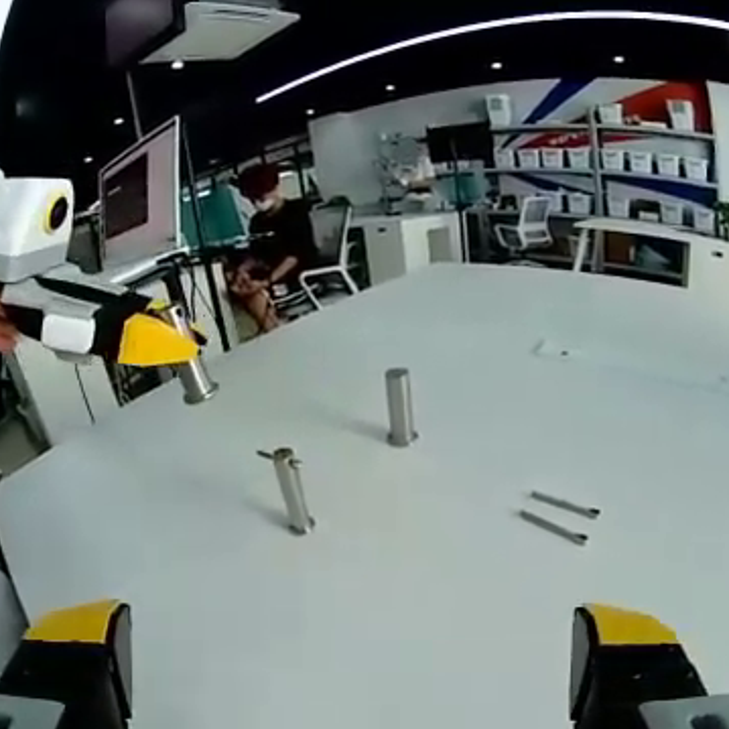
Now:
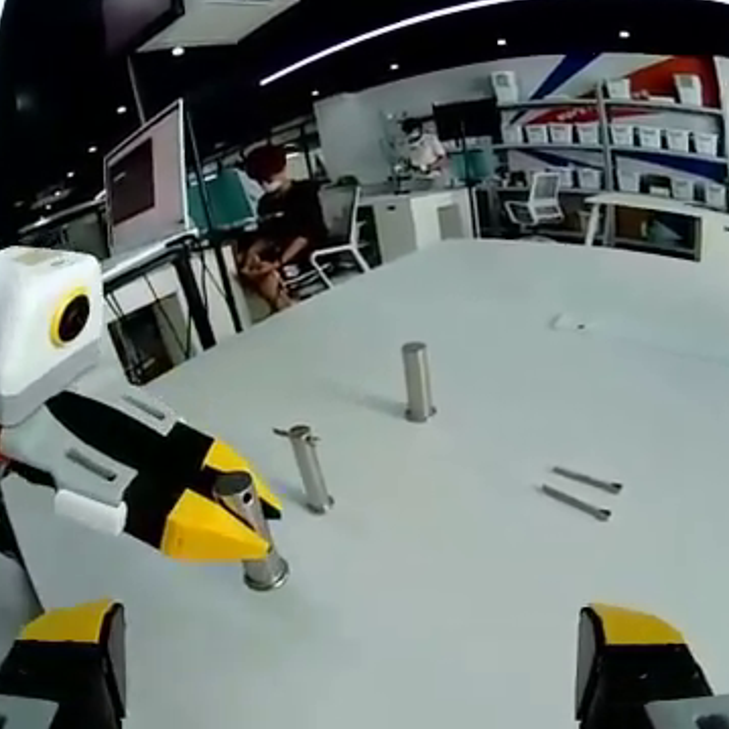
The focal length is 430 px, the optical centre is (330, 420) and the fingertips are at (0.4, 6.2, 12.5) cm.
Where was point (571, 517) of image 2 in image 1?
[549, 541]
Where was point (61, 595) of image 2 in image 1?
[53, 602]
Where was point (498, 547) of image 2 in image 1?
[476, 570]
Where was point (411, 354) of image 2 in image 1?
[394, 379]
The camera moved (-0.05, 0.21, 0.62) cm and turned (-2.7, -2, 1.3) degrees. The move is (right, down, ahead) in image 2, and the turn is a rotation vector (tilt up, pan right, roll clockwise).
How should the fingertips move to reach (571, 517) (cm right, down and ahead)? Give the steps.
Match in image 1: (549, 541)
Lens distortion: too large to triangulate
Depth ≈ 23.1 cm
Right of the camera ≈ 14.9 cm
Down from the camera ≈ 5.9 cm
Offset = (right, down, depth) − fingertips = (14.9, 5.9, 23.1) − (0.4, 6.2, 12.5) = (14.5, -0.3, 10.6) cm
Is that point where the fingertips would close? no
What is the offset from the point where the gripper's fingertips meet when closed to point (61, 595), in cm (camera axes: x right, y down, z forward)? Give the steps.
Match in image 1: (53, 602)
Lens distortion: too large to triangulate
Depth ≈ 25.0 cm
Right of the camera ≈ -19.6 cm
Down from the camera ≈ 12.8 cm
Offset = (right, down, depth) − fingertips = (-19.6, 12.8, 25.0) − (0.4, 6.2, 12.5) = (-20.0, 6.6, 12.5) cm
Is that point where the fingertips would close? no
